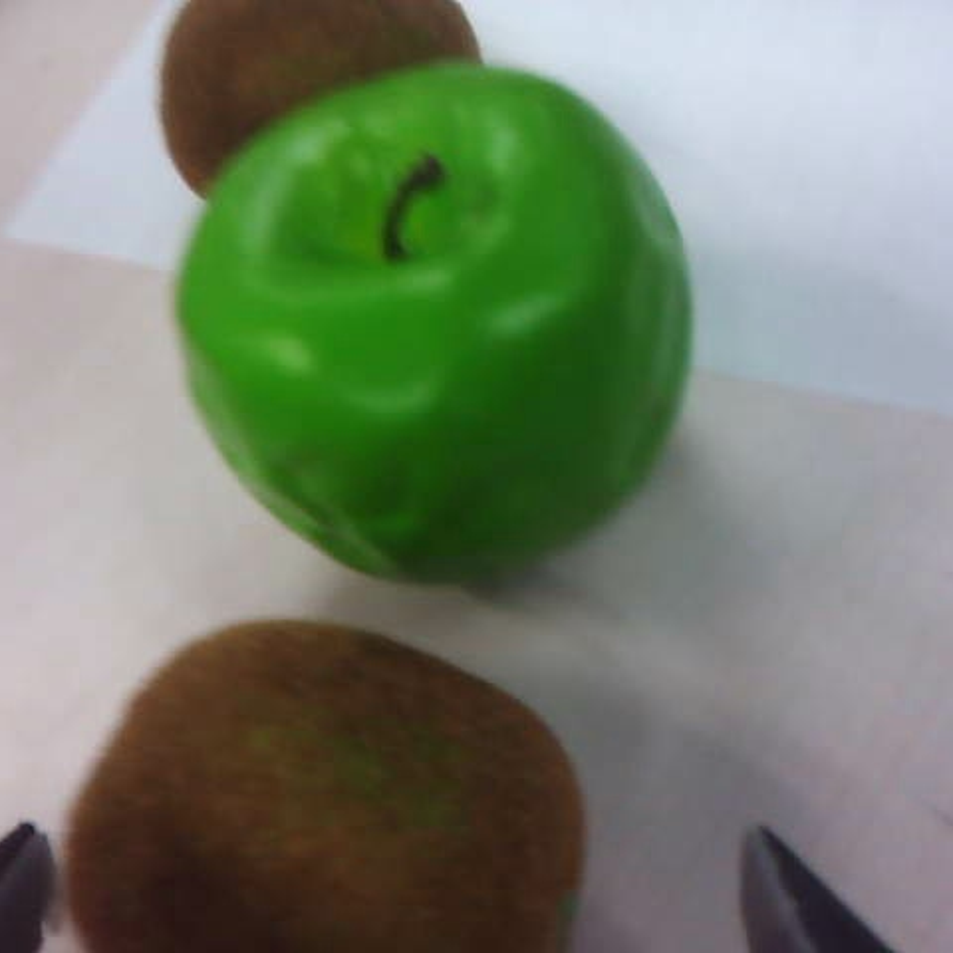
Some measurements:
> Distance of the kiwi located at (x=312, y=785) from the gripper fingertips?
That's about 1.6 centimeters.
